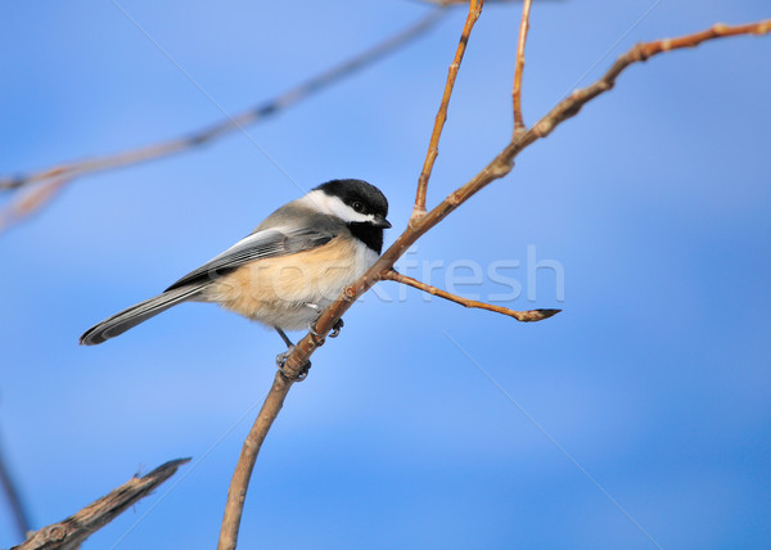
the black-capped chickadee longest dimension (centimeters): 13.8
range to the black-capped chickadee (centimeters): 42.2
